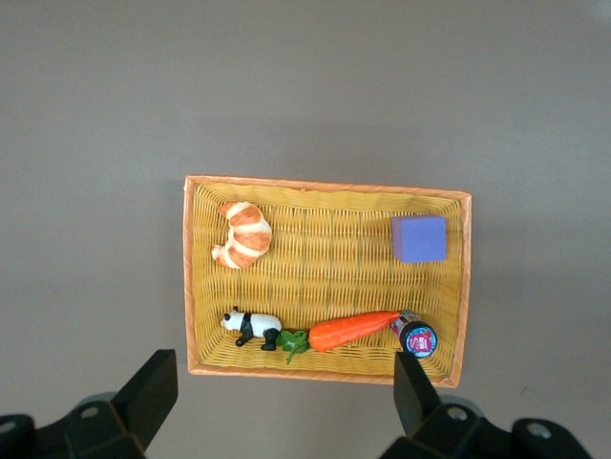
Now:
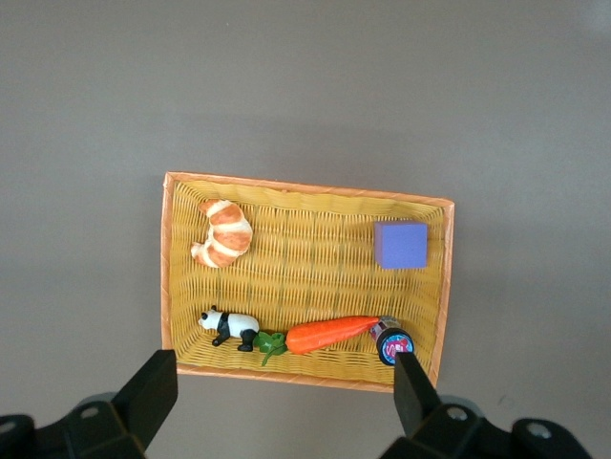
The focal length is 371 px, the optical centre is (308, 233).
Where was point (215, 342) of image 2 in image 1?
[238, 343]
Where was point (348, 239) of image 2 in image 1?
[366, 235]
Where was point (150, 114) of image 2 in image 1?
[166, 120]
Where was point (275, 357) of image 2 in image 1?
[298, 355]
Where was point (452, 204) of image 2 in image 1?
[468, 196]
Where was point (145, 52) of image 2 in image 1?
[160, 59]
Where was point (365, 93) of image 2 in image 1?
[377, 91]
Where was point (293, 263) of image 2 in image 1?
[312, 261]
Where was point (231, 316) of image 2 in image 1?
[253, 316]
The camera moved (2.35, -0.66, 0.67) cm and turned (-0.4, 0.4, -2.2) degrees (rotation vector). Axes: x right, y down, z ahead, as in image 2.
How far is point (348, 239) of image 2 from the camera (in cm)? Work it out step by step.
Match in image 1: (366, 235)
Lens distortion: small
Without the rotation = (366, 235) rotated by (0.4, -0.4, 2.2) degrees = (363, 235)
Shift in x = 363 - 348 = 15 px
Pixels from centre = 363 - 308 = 55 px
Depth = (focal length * move right - pixels from centre * move ahead) / shift = (371 * 2.35 - 55 * 0.67) / 15 = (871.85 - 36.85) / 15 = 835 / 15 = 55.7 cm
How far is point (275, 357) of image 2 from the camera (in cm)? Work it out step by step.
Match in image 1: (298, 355)
Lens distortion: small
Without the rotation = (298, 355) rotated by (0.4, -0.4, 2.2) degrees = (291, 352)
Shift in x = 291 - 275 = 16 px
Pixels from centre = 291 - 308 = -17 px
Depth = (focal length * move right - pixels from centre * move ahead) / shift = (371 * 2.35 - (-17) * 0.67) / 16 = (871.85 - (-11.39)) / 16 = 883.24 / 16 = 55.2 cm
